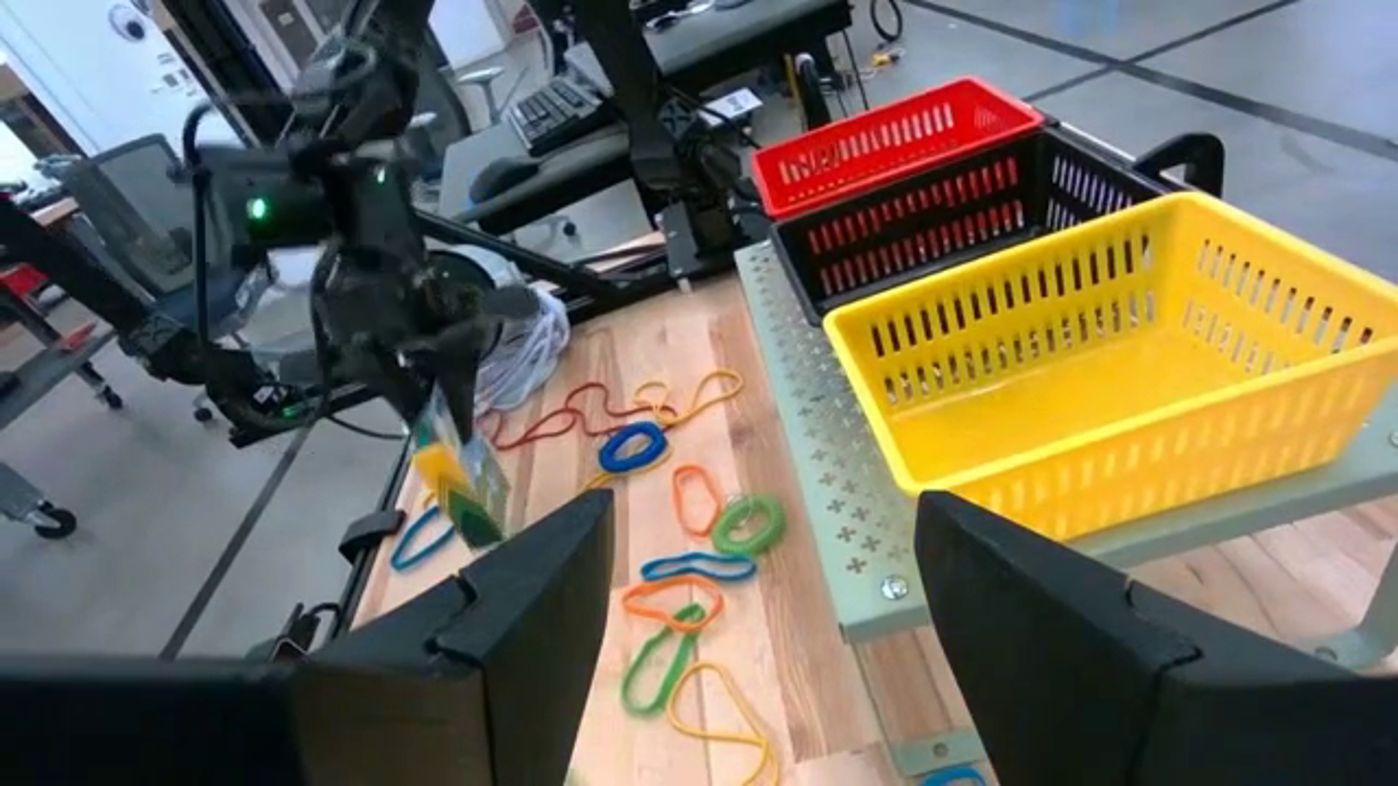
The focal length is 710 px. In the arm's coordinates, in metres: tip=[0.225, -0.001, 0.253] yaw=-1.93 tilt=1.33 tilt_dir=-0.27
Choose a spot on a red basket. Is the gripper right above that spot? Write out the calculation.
Red basket: at (870, 149)
Where the gripper would land: below the image
Gap right in the image ~ 0.075 m
Gap up in the image ~ 0.403 m
Image right, in the arm's axes = (cos(yaw), sin(yaw)) = (cos(-1.93), sin(-1.93)) = (-0.352, -0.936)
Image up, in the arm's axes = (-sin(yaw), cos(yaw)) = (0.936, -0.352)
Move = gap right * image right + gap up * image up = 0.075 * (-0.352, -0.936) + 0.403 * (0.936, -0.352) = (0.351, -0.212) m
New position = tip + move = (0.225, -0.001) + (0.351, -0.212) = (0.576, -0.213) m
Distance to move = sqrt(0.351**2 + (-0.212)**2) = 0.410 m
Lined up (within 0.02 m)? 0.410 >= 0.02, so no
